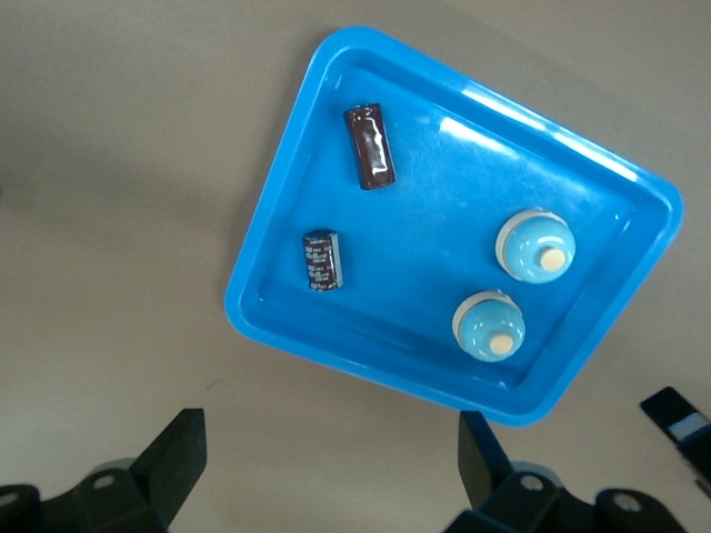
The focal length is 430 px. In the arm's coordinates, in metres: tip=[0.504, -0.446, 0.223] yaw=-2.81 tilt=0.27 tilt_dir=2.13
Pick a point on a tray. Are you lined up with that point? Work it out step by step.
Tray: pixel (271, 322)
Going straight down, the gripper lands at: (330, 264)
Gap right in the image: about -0.055 m
Gap up in the image: about -0.057 m
Image right, in the arm's axes = (cos(yaw), sin(yaw)) = (cos(-2.81), sin(-2.81)) = (-0.946, -0.326)
Image up, in the arm's axes = (-sin(yaw), cos(yaw)) = (0.326, -0.946)
Move = gap right * image right + gap up * image up = -0.055 * (-0.946, -0.326) + (-0.057) * (0.326, -0.946) = (0.033, 0.072) m
New position = tip + move = (0.504, -0.446) + (0.033, 0.072) = (0.537, -0.374) m
Length of the move = sqrt(0.033^2 + 0.072^2) = 0.079 m
Lined up (within 0.02 m)? 0.079 >= 0.02, so no
